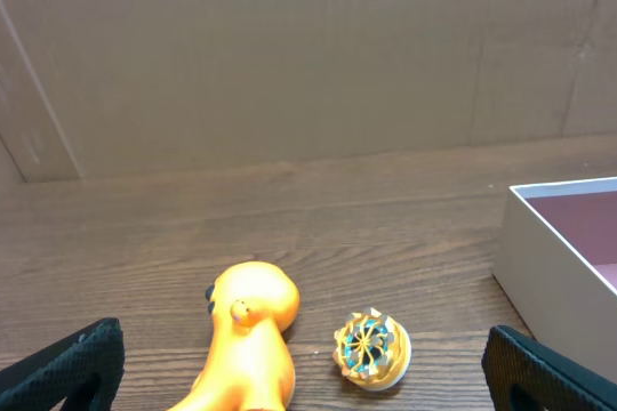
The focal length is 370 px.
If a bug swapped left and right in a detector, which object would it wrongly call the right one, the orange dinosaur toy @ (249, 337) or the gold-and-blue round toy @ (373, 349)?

the orange dinosaur toy

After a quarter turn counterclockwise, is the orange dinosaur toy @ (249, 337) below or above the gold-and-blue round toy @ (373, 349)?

below

